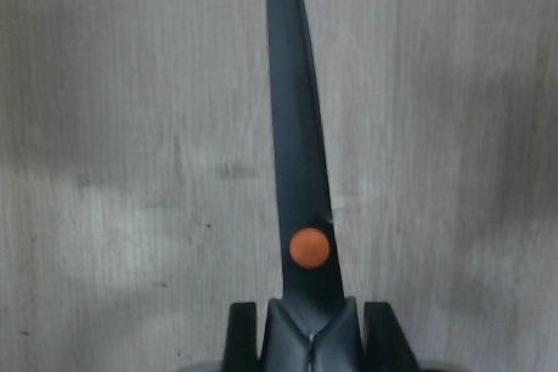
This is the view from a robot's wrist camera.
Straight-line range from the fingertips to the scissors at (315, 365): 2 cm.
